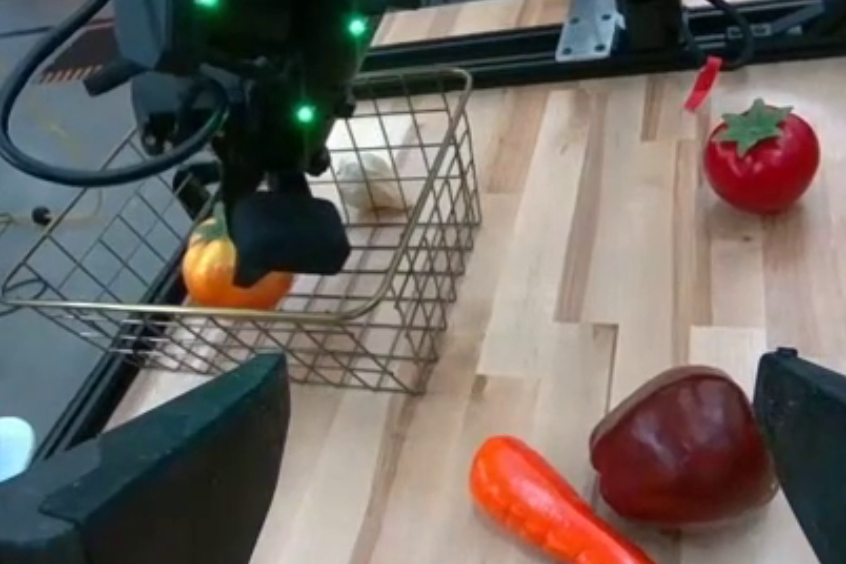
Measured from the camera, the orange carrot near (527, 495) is 0.340 m away.
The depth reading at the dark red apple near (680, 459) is 0.303 m.
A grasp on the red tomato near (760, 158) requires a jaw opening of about 0.067 m.
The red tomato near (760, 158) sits 0.430 m from the camera.
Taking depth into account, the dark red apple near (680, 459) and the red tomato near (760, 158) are 0.219 m apart.
